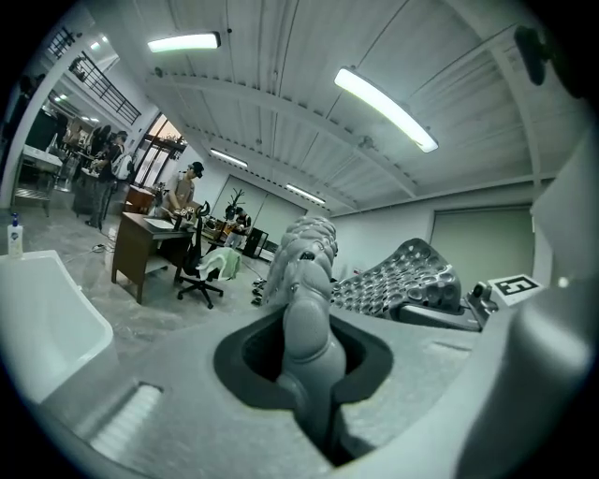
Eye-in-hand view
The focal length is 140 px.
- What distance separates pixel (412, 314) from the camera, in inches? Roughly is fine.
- Roughly 5 in.
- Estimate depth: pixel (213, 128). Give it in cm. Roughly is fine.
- Roughly 258 cm.
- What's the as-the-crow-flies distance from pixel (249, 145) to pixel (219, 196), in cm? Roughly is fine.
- Roughly 176 cm.
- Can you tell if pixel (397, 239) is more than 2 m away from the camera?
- Yep.
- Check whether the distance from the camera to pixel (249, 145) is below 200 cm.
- Nope.
